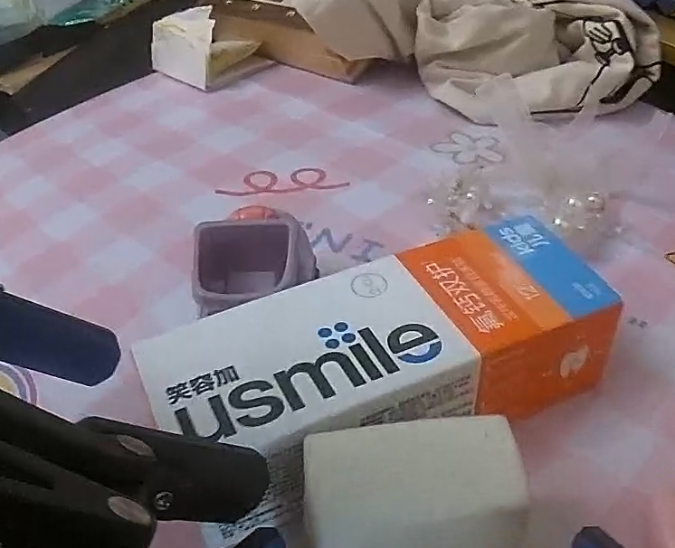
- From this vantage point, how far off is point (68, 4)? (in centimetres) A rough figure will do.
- 48 cm
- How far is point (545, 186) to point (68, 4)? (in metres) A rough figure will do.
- 0.40 m
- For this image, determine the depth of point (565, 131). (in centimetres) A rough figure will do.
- 38 cm
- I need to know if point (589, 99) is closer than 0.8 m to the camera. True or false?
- true
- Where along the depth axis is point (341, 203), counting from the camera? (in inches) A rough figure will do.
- 13 in
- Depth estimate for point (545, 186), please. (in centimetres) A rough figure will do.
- 31 cm
